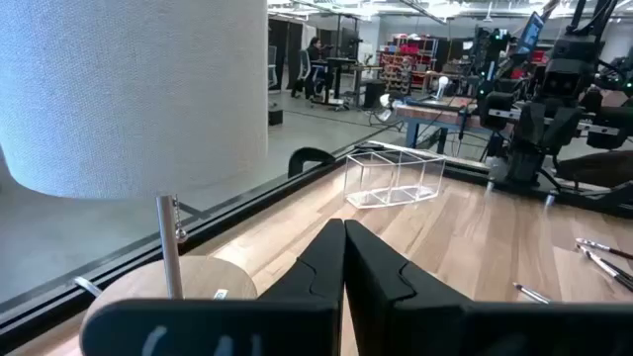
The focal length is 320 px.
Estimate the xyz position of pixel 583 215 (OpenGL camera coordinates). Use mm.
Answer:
(486, -63, -582)

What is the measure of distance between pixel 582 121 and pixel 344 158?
44.7cm

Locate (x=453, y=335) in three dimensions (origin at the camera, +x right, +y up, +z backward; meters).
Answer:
(0.017, -0.019, -0.040)

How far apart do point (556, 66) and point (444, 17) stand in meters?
4.944

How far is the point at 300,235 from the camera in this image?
1.506ft

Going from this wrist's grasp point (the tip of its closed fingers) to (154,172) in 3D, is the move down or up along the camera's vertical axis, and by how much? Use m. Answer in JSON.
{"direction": "up", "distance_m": 0.023}

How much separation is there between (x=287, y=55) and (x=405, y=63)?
193.1 cm

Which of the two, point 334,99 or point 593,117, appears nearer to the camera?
point 593,117

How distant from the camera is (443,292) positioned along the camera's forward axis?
0.202 feet

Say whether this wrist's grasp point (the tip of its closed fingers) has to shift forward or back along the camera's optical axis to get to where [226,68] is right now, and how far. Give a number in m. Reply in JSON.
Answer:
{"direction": "forward", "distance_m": 0.059}

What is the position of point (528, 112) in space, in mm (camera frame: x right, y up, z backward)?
(325, 106, -491)

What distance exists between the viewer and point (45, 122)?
139mm

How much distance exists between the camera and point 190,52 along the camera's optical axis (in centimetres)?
15.0

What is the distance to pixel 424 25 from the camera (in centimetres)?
487.6

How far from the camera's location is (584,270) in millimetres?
419

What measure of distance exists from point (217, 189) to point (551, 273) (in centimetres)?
254.5

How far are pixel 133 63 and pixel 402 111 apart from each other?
1746mm

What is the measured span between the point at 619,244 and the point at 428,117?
50.59 inches

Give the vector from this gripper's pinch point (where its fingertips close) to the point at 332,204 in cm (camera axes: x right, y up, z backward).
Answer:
(1.5, -2.2, -45.1)

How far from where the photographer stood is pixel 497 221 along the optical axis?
21.25 inches

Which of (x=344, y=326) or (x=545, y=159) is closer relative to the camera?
(x=344, y=326)

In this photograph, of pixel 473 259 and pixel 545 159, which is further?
pixel 545 159

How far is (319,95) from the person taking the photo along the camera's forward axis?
5666 mm

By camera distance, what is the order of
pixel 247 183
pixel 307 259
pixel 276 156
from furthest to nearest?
pixel 276 156
pixel 247 183
pixel 307 259

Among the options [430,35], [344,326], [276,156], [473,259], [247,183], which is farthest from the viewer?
[430,35]

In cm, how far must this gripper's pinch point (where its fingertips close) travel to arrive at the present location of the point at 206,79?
10.9

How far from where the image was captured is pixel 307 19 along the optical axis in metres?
5.206
